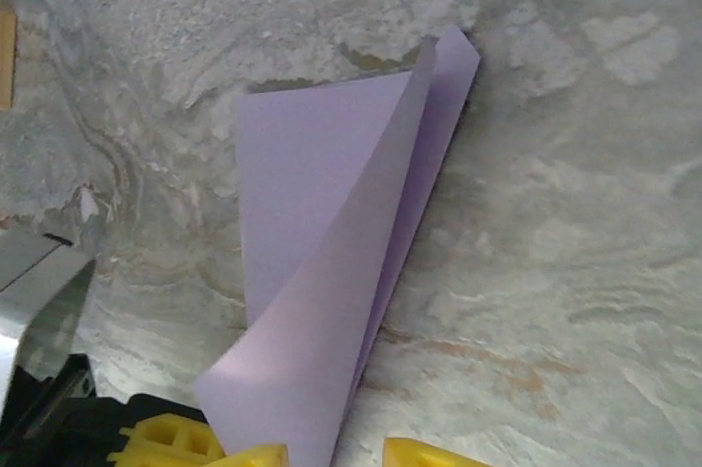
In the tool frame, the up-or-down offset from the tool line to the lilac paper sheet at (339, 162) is 1.5 inches up.
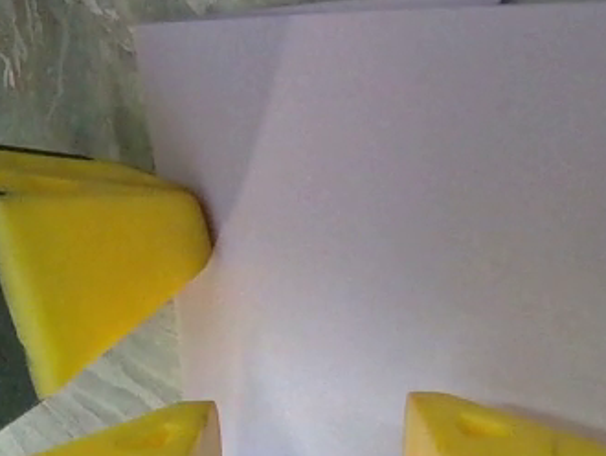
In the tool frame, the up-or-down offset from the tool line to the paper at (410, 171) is 1.0 inches up.
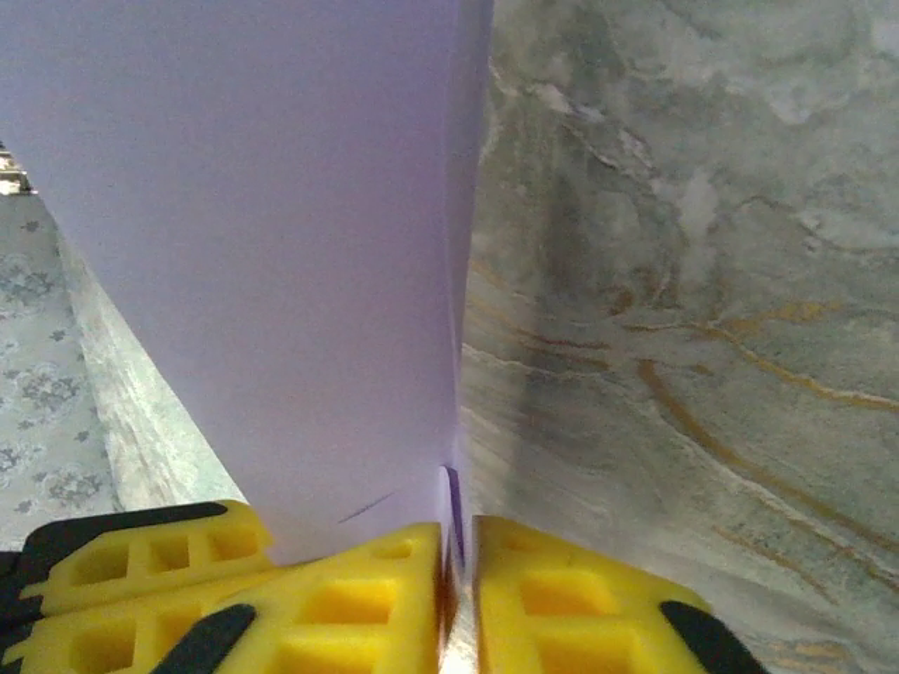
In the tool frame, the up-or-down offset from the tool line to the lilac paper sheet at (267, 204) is 2.1 inches up.
